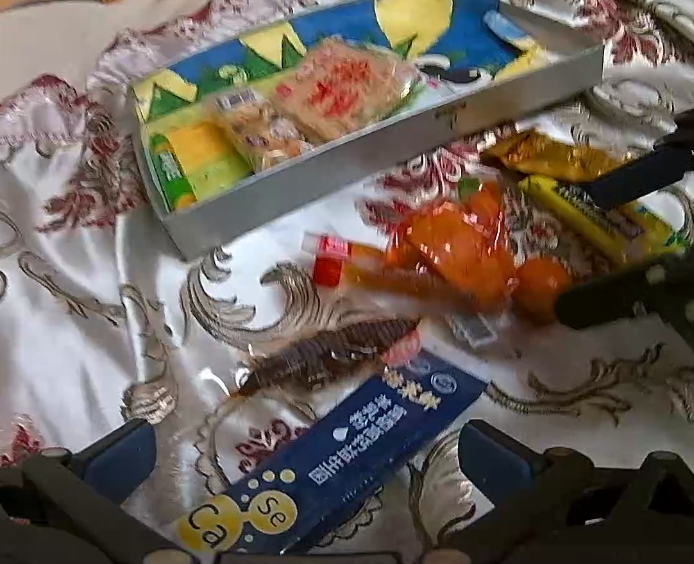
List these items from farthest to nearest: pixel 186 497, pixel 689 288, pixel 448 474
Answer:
pixel 448 474, pixel 186 497, pixel 689 288

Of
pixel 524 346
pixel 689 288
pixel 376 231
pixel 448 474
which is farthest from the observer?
pixel 376 231

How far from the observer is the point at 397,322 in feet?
0.734

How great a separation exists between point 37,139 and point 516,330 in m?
0.443

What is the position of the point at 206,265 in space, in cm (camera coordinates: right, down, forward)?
(-7.8, -1.0, 25.6)

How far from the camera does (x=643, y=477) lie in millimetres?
74

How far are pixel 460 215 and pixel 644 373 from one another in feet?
0.377

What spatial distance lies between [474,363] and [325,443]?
0.268 feet

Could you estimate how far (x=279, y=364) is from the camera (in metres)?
0.209

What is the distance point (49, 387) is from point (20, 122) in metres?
0.334

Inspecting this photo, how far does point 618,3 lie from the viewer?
1.298 ft

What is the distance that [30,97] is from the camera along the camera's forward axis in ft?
1.237

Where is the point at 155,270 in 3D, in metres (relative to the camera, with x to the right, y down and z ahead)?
(-0.107, -0.007, 0.253)

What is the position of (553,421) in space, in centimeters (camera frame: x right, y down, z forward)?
(8.9, 5.7, 18.2)

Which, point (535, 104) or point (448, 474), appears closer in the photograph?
point (448, 474)

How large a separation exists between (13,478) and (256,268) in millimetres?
180

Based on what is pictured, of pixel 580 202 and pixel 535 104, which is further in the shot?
pixel 535 104

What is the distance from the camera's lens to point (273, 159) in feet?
0.887

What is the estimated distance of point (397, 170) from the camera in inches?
11.54

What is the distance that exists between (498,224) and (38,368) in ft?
0.753

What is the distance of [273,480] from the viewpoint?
154 mm

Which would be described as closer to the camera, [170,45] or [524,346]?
[524,346]

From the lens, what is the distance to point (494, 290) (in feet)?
0.697
